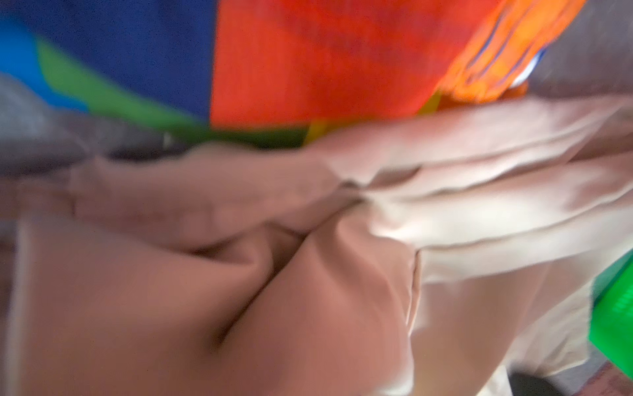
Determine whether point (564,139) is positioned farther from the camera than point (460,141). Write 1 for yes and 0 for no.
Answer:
1
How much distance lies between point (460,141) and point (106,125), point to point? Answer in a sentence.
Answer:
Measured point to point, point (460,141) and point (106,125) are 138 mm apart.
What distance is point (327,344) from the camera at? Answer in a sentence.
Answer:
Measured from the camera, point (327,344) is 73 mm away.
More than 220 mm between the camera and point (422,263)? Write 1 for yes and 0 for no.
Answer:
0
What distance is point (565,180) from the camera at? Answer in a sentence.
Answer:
The scene depth at point (565,180) is 110 mm.
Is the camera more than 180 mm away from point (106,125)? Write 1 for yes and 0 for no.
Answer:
0
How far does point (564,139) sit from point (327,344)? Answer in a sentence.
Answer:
In the real scene, point (327,344) and point (564,139) are separated by 148 mm, point to point.
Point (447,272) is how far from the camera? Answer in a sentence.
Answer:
The distance from the camera to point (447,272) comes out to 125 mm.
